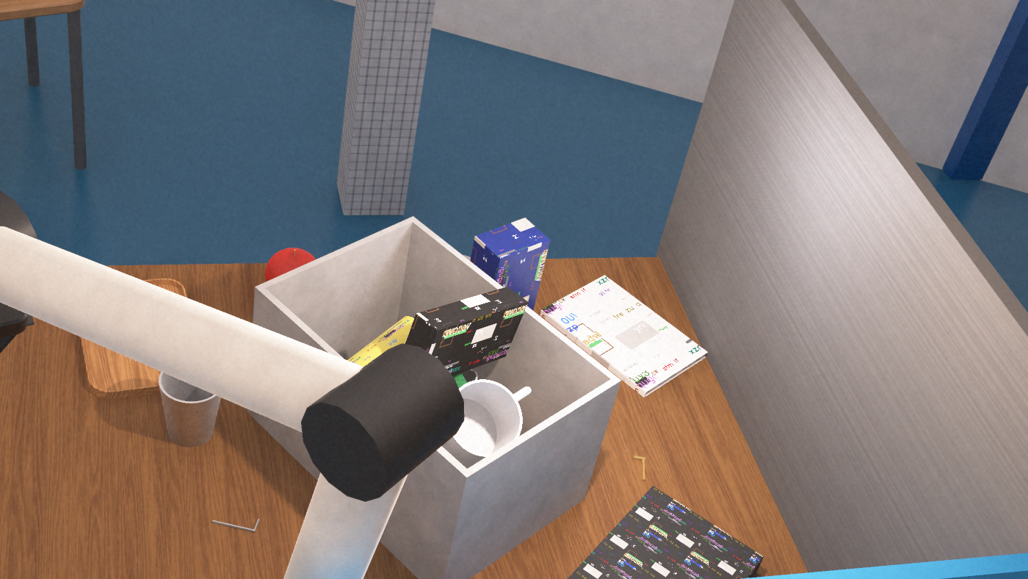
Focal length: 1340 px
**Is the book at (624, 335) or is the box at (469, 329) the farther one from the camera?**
The book

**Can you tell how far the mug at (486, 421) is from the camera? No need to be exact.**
Approx. 1.6 m

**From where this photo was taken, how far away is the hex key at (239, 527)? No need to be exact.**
Approx. 1.6 m

